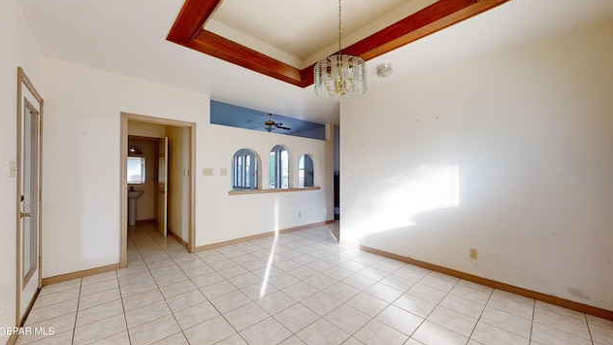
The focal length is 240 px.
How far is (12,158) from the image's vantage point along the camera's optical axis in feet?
5.55

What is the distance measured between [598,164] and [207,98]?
14.9 ft

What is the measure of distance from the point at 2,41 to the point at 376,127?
362 cm

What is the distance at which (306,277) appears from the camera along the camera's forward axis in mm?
2787

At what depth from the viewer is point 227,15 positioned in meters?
2.40

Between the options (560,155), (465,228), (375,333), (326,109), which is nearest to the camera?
(375,333)

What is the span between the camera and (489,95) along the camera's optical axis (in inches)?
102

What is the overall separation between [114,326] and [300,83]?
3.17 metres

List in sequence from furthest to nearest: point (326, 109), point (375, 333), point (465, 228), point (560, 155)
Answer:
1. point (326, 109)
2. point (465, 228)
3. point (560, 155)
4. point (375, 333)

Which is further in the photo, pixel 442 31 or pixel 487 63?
pixel 487 63

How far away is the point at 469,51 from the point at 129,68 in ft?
12.5

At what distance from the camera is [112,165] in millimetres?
2986

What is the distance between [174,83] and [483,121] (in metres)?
3.87

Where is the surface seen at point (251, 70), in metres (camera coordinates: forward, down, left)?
(2.87, -1.23, 0.66)

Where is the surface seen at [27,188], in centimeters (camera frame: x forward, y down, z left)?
(230, 15, 268)

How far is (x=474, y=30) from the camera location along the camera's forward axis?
2.11 meters

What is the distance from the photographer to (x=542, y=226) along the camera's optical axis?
7.51 feet

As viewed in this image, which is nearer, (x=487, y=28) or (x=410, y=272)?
(x=487, y=28)

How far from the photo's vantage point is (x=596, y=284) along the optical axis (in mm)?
2056

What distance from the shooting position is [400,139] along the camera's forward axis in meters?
3.29

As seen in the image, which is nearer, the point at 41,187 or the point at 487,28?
the point at 487,28

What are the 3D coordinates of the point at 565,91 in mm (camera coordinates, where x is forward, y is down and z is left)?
(2184, -741, -2389)

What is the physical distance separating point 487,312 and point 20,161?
13.3ft
